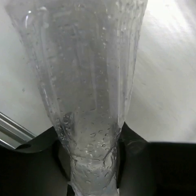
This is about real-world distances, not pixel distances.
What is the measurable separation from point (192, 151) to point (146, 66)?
0.391 feet

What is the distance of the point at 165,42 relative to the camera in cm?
13.0

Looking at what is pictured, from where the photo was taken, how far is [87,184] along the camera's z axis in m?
0.11

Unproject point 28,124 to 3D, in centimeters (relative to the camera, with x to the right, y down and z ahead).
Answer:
(-8.3, 3.2, 19.2)

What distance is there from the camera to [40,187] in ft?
0.23

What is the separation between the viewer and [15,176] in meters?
0.05

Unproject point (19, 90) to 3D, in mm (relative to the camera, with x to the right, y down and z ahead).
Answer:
(-81, -7, 168)

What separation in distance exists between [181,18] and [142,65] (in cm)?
4.5

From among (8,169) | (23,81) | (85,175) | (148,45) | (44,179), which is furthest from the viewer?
(23,81)

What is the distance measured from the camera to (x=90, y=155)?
0.10 metres

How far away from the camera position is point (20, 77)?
15.9cm

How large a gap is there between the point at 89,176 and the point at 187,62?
0.399 ft

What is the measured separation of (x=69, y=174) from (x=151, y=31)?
0.12m

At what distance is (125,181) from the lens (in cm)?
7.4

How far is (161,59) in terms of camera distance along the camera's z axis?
0.14 meters

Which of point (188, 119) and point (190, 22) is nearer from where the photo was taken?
point (190, 22)

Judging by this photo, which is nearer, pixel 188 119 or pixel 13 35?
pixel 13 35

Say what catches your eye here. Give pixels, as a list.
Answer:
- clear plastic bottle (89, 98)
